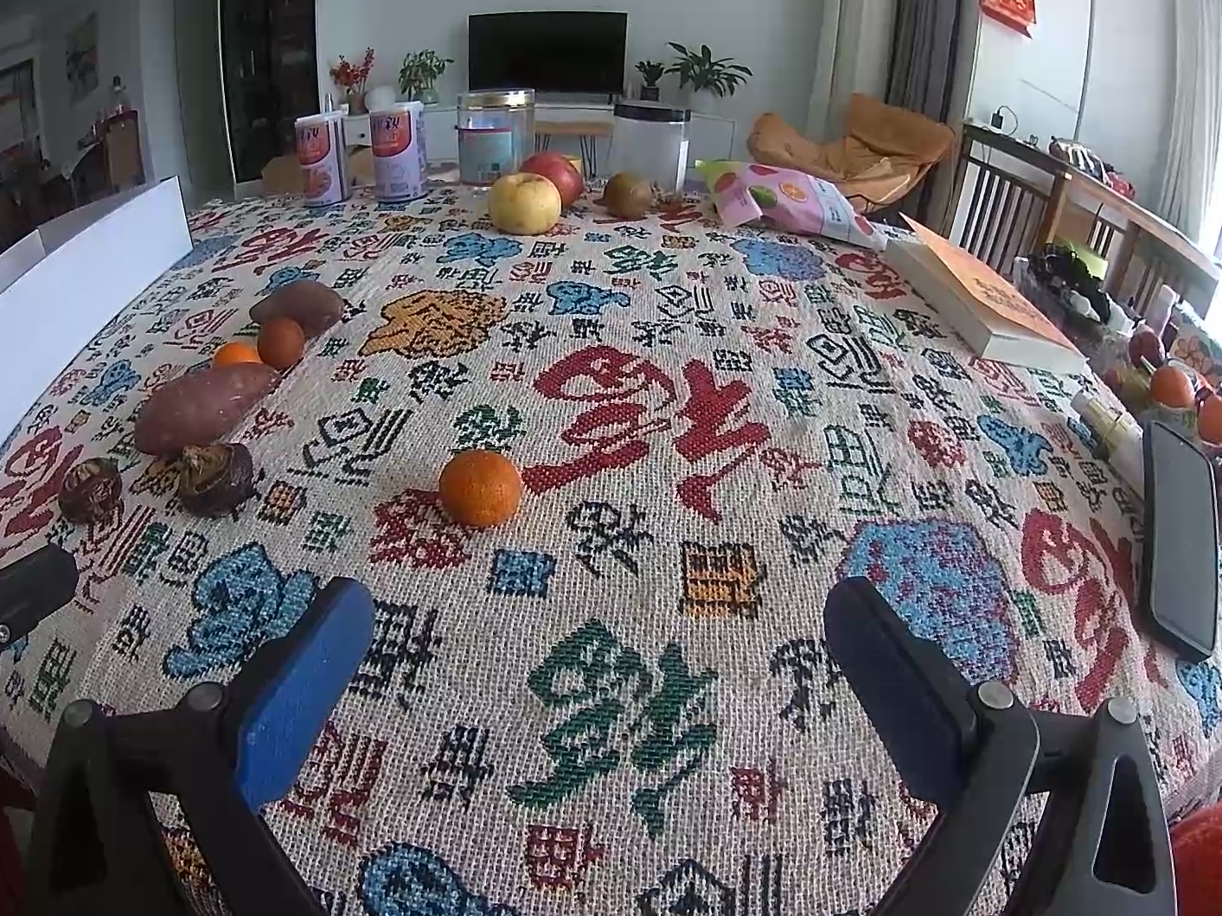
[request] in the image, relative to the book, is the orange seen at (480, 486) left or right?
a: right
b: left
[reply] b: left
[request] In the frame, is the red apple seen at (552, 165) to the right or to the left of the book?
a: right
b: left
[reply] b: left
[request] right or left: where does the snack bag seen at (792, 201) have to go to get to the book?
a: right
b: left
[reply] a: right
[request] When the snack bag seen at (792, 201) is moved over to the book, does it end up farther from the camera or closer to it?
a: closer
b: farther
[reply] a: closer
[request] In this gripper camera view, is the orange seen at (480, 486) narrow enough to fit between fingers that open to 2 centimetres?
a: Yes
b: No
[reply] b: No
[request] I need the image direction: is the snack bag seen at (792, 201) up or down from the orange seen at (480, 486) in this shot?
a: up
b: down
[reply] a: up
